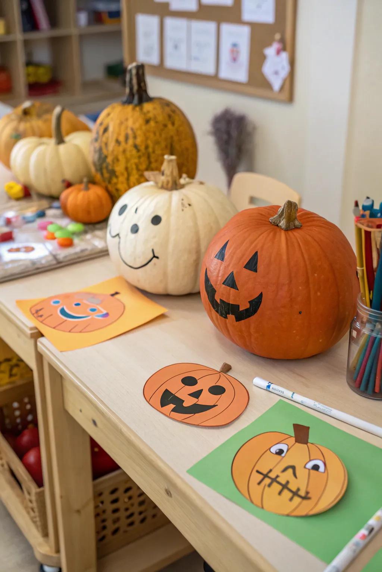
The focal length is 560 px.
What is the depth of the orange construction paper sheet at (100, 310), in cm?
102.6
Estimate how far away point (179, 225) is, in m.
1.045
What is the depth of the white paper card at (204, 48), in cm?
327.1
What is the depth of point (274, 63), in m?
2.875
